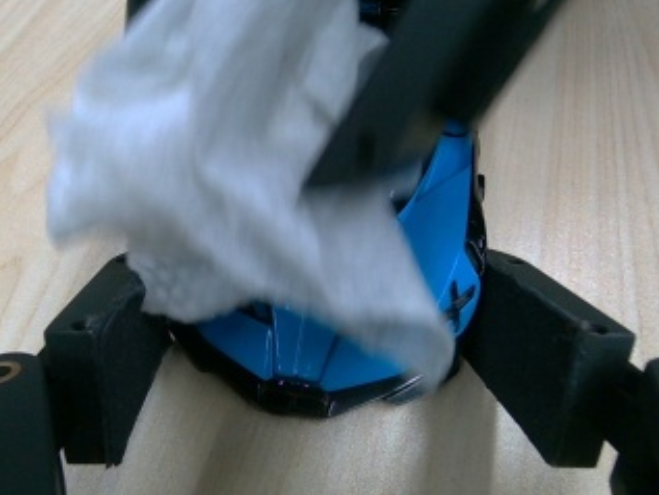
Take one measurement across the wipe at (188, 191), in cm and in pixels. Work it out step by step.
Actual size ≈ 5.6 cm
Edges: (48, 191), (387, 191)
Apparent size = 387 − 48 = 339 px
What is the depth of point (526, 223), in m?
0.117
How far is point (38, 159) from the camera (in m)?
0.137
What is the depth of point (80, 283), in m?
0.117
